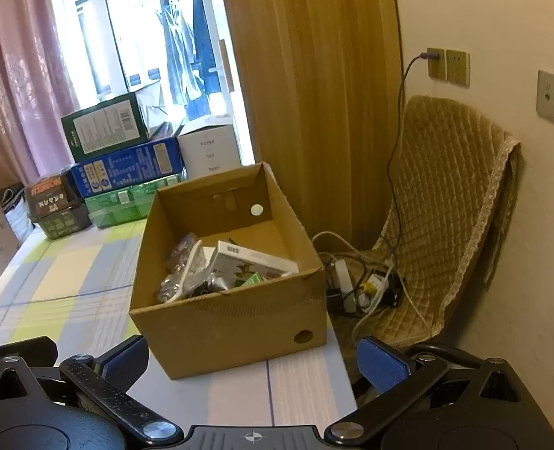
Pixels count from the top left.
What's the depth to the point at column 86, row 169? 67cm
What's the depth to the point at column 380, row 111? 94cm
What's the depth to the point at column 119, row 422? 5cm
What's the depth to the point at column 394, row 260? 98cm
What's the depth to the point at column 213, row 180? 59cm
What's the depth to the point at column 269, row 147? 93cm
